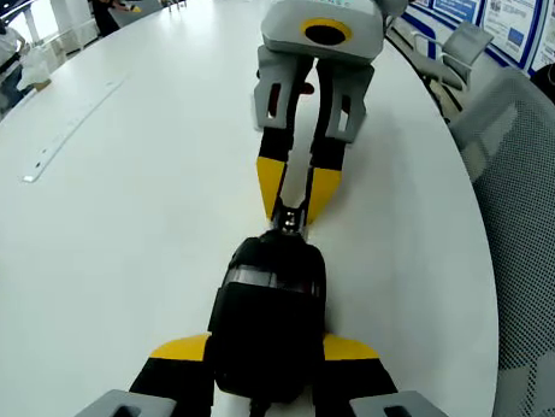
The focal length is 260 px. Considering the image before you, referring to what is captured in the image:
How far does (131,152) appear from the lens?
0.890 feet

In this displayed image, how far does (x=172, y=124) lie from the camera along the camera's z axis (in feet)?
0.98

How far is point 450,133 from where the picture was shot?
1.048 ft

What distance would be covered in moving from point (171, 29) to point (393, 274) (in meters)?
0.93

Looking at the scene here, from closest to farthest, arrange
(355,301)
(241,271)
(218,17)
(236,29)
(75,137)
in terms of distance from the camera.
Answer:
(241,271) < (355,301) < (75,137) < (236,29) < (218,17)

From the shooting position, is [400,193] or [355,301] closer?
[355,301]

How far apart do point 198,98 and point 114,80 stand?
0.28m

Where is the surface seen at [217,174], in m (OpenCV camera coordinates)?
(-0.060, -0.034, 0.248)

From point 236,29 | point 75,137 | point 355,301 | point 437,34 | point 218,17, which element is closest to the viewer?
point 355,301

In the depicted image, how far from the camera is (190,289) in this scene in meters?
0.18

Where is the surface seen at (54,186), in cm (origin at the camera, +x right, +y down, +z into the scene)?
(-29.8, -3.4, 24.4)

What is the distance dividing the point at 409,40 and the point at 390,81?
3.66 m

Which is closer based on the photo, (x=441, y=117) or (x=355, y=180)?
(x=355, y=180)

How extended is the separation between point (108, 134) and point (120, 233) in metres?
0.18

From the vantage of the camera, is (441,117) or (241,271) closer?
(241,271)

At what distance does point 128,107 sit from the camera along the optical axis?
338 millimetres

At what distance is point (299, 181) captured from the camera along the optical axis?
24.3cm

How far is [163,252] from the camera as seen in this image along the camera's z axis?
0.20 meters

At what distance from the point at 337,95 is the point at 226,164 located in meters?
0.13

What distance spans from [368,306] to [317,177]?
0.11 m

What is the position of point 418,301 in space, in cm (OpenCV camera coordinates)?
(11.7, 7.6, 17.7)

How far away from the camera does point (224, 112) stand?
0.31 meters

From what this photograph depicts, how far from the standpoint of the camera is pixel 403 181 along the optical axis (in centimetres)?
24.7
